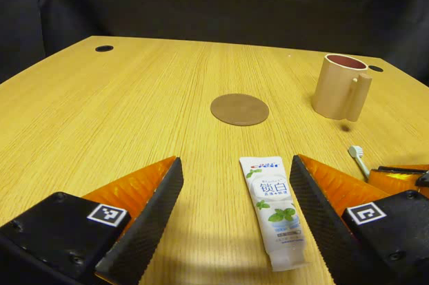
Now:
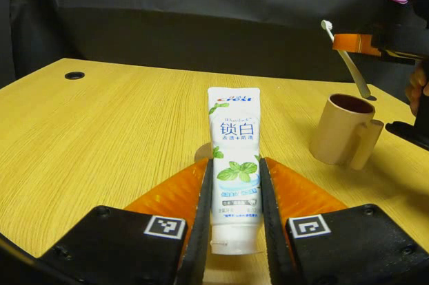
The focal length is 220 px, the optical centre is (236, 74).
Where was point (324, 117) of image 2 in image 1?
[322, 73]
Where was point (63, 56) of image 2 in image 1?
[91, 34]
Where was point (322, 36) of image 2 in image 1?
[330, 10]
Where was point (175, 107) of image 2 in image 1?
[196, 70]
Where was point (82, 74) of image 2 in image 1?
[111, 47]
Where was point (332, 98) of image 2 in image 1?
[329, 57]
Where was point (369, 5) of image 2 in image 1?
out of view
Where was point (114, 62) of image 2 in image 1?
[139, 37]
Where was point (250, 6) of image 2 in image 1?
out of view
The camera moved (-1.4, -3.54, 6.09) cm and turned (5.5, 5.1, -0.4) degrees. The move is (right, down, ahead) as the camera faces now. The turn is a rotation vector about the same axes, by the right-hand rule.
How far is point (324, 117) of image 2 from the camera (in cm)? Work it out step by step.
In image 1: (322, 73)
Lens distortion: too large to triangulate
Depth ~ 27.7 cm
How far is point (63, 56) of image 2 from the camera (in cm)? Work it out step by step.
In image 1: (91, 34)
Lens distortion: too large to triangulate
Depth ~ 51.5 cm
